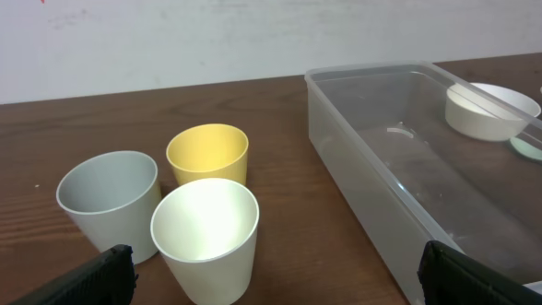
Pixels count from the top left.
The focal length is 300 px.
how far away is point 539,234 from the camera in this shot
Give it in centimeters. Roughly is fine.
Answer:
The distance between the lens and point 539,234 is 29 centimeters.
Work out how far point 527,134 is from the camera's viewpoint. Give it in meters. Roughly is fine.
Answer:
The range from the camera to point 527,134 is 0.27 meters.
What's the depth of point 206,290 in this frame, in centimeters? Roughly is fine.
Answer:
The z-distance from the camera to point 206,290 is 21 centimeters.
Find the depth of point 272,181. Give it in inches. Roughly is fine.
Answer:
The distance between the lens and point 272,181 is 14 inches.
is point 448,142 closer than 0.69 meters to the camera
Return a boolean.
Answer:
true
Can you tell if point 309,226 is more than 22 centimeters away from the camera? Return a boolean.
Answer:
true
